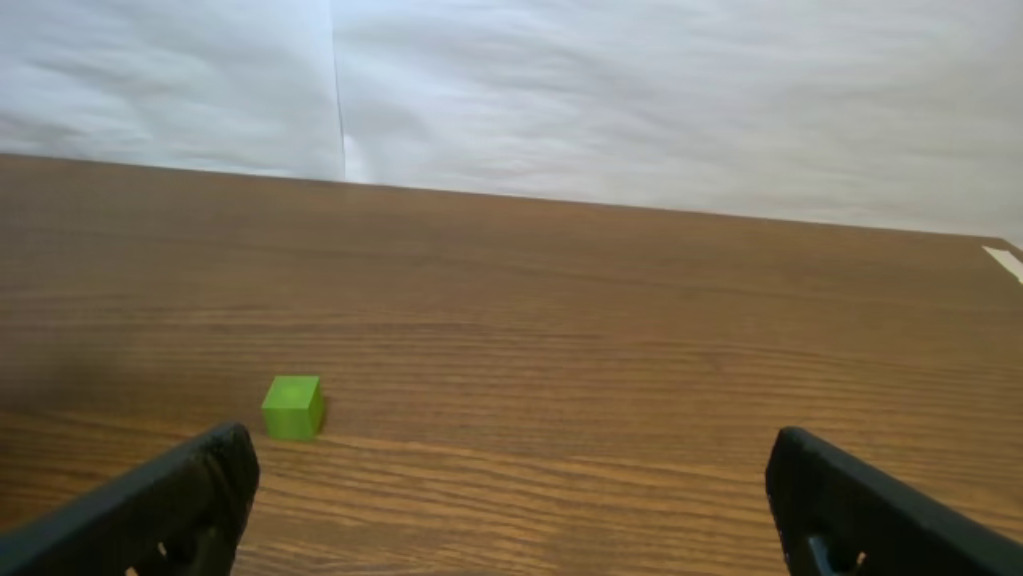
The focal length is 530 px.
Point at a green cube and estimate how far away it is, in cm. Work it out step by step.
Pixel: (294, 407)
Opposite edges: (262, 408), (325, 408)
Span in pixels = 325 - 262 = 63 px
Real span ≈ 3.5 cm
Distance from the camera = focal length × real span / span in pixels = 530 × 3.5 / 63 = 29.4 cm
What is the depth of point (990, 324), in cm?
46.8
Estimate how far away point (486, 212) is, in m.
0.596
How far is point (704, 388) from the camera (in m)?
0.370
